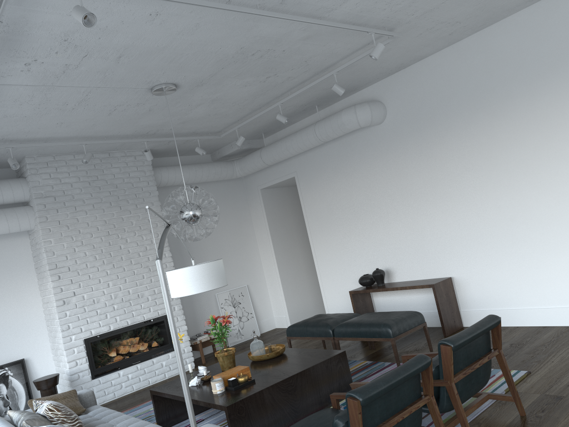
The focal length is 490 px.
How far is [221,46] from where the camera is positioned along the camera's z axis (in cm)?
421

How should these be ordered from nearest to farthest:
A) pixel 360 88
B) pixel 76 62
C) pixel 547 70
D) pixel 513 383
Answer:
pixel 513 383, pixel 76 62, pixel 547 70, pixel 360 88

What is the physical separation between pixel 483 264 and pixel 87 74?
180 inches

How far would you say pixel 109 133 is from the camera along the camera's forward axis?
5.99 meters

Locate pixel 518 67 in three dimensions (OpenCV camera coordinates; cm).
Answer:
(240, -150, 506)

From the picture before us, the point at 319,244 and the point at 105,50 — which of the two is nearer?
the point at 105,50

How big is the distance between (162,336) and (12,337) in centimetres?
184

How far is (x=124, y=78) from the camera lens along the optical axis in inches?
174

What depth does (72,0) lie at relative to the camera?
3.03 metres

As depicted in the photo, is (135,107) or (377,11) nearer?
(377,11)

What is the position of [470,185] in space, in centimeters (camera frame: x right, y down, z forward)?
(213, -32, 563)

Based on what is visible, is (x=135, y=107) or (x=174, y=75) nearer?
(x=174, y=75)

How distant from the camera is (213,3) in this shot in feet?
10.9

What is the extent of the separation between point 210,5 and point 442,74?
132 inches

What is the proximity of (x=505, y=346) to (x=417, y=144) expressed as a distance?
2.55m

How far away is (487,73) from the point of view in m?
5.32

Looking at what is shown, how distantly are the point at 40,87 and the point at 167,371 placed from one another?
414cm

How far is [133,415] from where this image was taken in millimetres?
5324

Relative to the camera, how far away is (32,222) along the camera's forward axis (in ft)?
20.2

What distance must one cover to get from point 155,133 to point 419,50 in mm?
3411

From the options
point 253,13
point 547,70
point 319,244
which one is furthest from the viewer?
point 319,244

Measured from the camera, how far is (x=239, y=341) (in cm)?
811

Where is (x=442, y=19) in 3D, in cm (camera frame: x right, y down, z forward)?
(151, -186, 472)
